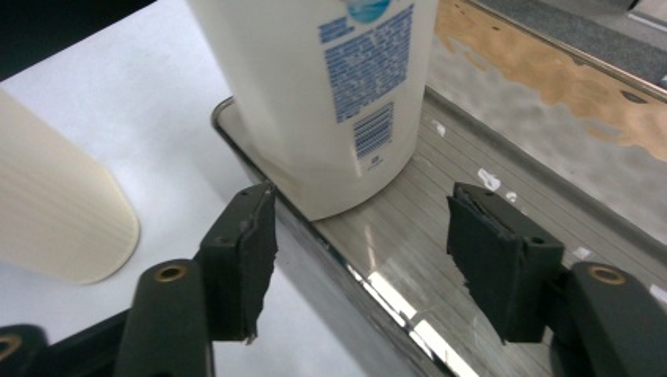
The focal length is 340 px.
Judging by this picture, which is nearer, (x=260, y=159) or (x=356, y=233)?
(x=260, y=159)

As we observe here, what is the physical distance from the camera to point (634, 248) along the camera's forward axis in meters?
0.19

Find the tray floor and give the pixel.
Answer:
(441,259)

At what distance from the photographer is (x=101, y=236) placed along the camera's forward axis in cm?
19.2

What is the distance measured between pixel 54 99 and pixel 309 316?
290 mm

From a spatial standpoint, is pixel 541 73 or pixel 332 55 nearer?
pixel 332 55

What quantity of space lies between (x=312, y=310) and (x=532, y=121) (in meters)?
0.17

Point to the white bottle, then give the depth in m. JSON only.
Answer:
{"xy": [331, 102], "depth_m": 0.130}

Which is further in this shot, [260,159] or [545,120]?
[545,120]

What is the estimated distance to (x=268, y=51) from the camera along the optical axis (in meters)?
0.11

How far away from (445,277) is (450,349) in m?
0.04

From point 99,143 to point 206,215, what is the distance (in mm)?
118

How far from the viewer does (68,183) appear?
0.563ft

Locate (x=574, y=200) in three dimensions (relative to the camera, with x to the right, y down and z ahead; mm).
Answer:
(145, 7, 204)

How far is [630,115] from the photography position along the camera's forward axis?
16.1cm

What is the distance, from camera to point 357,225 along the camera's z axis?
0.684ft

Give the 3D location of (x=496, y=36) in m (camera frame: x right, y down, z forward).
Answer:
(0.093, -0.086, 0.192)

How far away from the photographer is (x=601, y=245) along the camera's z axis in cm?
19.0

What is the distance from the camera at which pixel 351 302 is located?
0.18m
